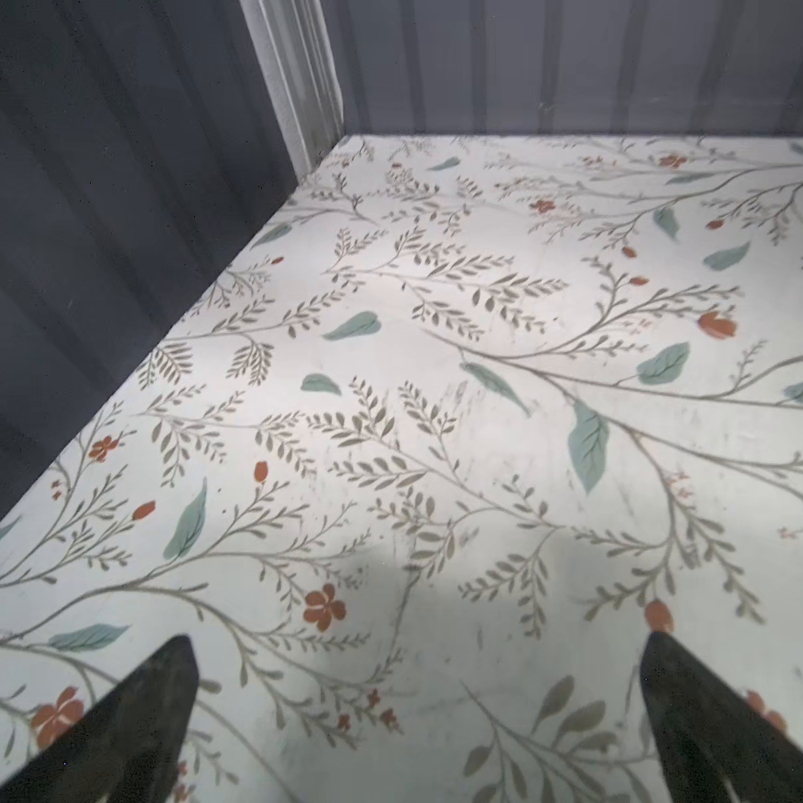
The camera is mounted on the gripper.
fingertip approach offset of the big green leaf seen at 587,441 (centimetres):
9
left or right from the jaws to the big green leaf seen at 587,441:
right
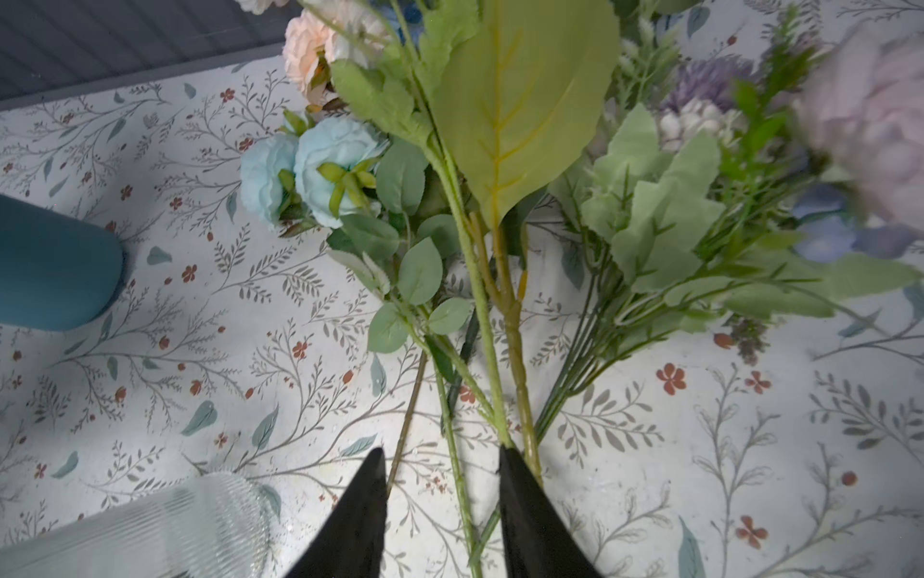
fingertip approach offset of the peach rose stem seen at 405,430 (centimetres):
9
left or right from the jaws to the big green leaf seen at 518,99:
right
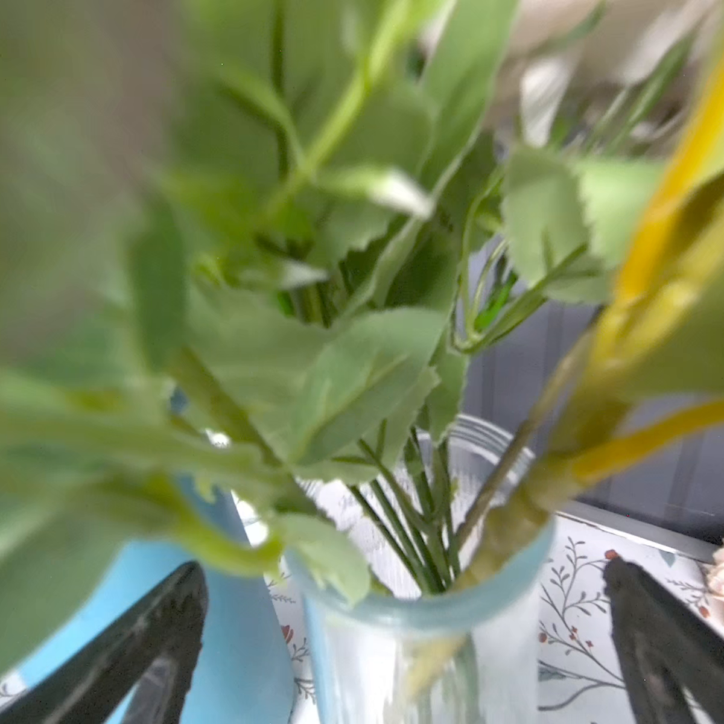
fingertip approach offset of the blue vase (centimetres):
4
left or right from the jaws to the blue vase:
left
